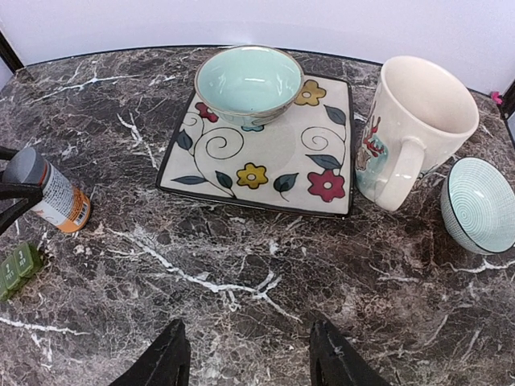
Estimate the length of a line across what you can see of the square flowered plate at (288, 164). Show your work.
Actual span ≈ 20.6 cm
Edge pixels: (177, 125), (350, 151)
Apparent span = √((350 - 177)² + (151 - 125)²) = 175 px
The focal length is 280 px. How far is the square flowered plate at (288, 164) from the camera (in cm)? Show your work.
Depth = focal length × actual span / apparent span = 280 × 20.6 / 175 = 33.0 cm
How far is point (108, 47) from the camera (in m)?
0.486
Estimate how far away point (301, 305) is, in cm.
24.3
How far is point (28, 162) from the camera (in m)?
0.205
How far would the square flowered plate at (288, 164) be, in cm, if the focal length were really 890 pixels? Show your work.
Depth = focal length × actual span / apparent span = 890 × 20.6 / 175 = 104.8 cm
